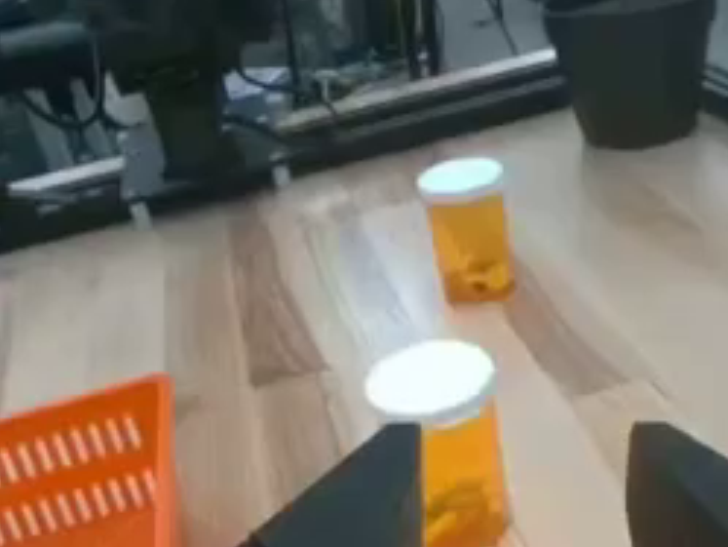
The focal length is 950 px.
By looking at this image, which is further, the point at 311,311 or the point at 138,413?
the point at 311,311

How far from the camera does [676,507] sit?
0.278ft

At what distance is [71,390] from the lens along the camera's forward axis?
0.515 metres

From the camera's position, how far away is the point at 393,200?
66.0 cm

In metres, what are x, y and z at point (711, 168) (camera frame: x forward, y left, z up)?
(0.603, -0.228, 0.069)

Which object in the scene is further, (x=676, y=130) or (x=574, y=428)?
(x=676, y=130)

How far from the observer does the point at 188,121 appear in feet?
2.330

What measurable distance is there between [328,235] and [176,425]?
20.6cm

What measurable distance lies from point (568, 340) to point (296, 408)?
13.5 centimetres

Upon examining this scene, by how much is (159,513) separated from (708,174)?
42.9 centimetres

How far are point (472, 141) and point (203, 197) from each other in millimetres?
211

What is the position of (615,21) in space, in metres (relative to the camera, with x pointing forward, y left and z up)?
(0.615, -0.166, 0.165)

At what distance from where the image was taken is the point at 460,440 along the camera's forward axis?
321 millimetres

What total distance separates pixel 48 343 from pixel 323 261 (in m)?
0.169

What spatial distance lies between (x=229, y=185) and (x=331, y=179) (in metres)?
0.076

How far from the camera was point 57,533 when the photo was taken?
0.393 m

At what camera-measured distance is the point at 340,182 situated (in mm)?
712

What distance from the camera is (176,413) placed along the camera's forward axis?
1.546 feet

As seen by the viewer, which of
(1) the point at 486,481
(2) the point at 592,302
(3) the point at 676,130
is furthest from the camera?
(3) the point at 676,130

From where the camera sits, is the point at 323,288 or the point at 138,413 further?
the point at 323,288

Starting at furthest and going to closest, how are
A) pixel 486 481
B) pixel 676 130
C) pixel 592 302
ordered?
pixel 676 130
pixel 592 302
pixel 486 481

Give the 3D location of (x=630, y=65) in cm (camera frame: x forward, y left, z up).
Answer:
(62.8, -18.0, 14.0)

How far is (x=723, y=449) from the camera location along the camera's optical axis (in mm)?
364
